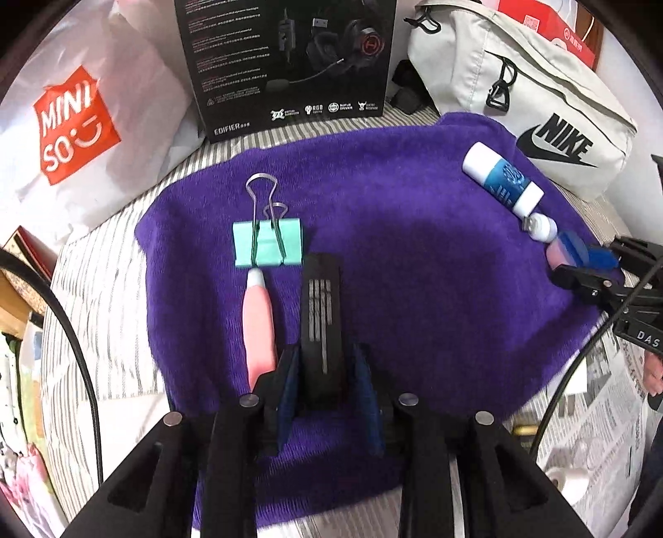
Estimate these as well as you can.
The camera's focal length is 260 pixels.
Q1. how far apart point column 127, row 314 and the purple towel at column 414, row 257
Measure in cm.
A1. 20.7cm

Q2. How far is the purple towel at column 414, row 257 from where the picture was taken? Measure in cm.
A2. 15.5cm

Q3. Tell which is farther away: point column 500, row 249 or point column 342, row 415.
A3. point column 500, row 249

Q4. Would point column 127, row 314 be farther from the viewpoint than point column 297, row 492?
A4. yes

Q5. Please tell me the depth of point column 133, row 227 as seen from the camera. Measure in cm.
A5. 18.1cm

